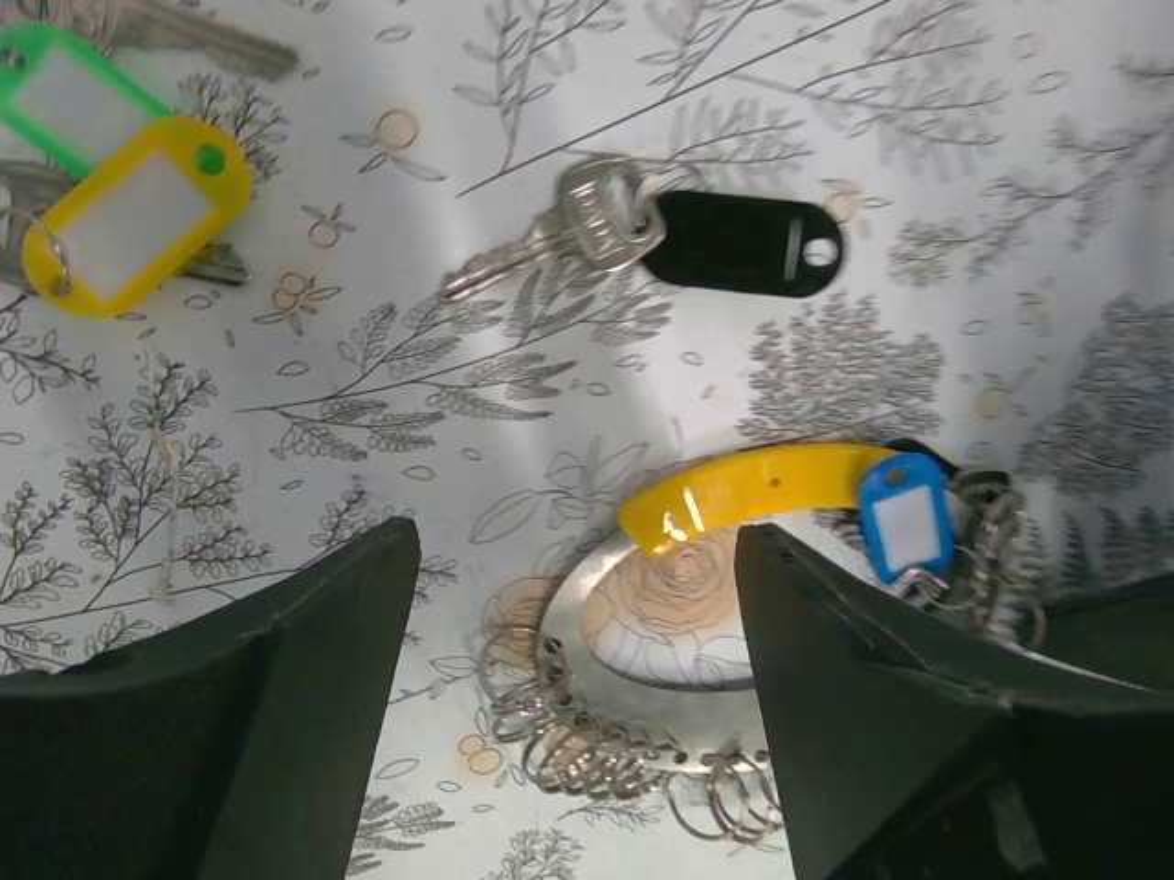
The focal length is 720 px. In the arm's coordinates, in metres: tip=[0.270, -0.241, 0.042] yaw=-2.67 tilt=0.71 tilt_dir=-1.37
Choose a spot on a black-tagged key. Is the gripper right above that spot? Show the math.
Black-tagged key: at (743, 239)
Going straight down, the gripper lands at: (547, 500)
Offset right in the image ≈ 0.045 m
Offset up in the image ≈ 0.064 m
Image right, in the arm's axes = (cos(yaw), sin(yaw)) = (cos(-2.67), sin(-2.67)) = (-0.891, -0.454)
Image up, in the arm's axes = (-sin(yaw), cos(yaw)) = (0.454, -0.891)
Move = offset right * image right + offset up * image up = 0.045 * (-0.891, -0.454) + 0.064 * (0.454, -0.891) = (-0.011, -0.077) m
Target = tip + move = (0.270, -0.241) + (-0.011, -0.077) = (0.259, -0.318) m
Distance to move = sqrt((-0.011)^2 + (-0.077)^2) = 0.078 m
Lined up (within 0.02 m)? 0.078 >= 0.02, so no
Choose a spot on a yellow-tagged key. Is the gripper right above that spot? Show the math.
Yellow-tagged key: at (132, 217)
Going straight down, the gripper lands at: (547, 500)
Offset right in the image ≈ -0.085 m
Offset up in the image ≈ 0.065 m
Image right, in the arm's axes = (cos(yaw), sin(yaw)) = (cos(-2.67), sin(-2.67)) = (-0.891, -0.454)
Image up, in the arm's axes = (-sin(yaw), cos(yaw)) = (0.454, -0.891)
Move = offset right * image right + offset up * image up = -0.085 * (-0.891, -0.454) + 0.065 * (0.454, -0.891) = (0.105, -0.019) m
Target = tip + move = (0.270, -0.241) + (0.105, -0.019) = (0.375, -0.260) m
Distance to move = sqrt(0.105^2 + (-0.019)^2) = 0.107 m
Lined up (within 0.02 m)? 0.107 >= 0.02, so no
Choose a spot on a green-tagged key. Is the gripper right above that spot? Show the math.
Green-tagged key: at (74, 96)
Going straight down, the gripper lands at: (547, 500)
Offset right in the image ≈ -0.094 m
Offset up in the image ≈ 0.087 m
Image right, in the arm's axes = (cos(yaw), sin(yaw)) = (cos(-2.67), sin(-2.67)) = (-0.891, -0.454)
Image up, in the arm's axes = (-sin(yaw), cos(yaw)) = (0.454, -0.891)
Move = offset right * image right + offset up * image up = -0.094 * (-0.891, -0.454) + 0.087 * (0.454, -0.891) = (0.123, -0.035) m
Target = tip + move = (0.270, -0.241) + (0.123, -0.035) = (0.393, -0.276) m
Distance to move = sqrt(0.123^2 + (-0.035)^2) = 0.128 m
Lined up (within 0.02 m)? 0.128 >= 0.02, so no
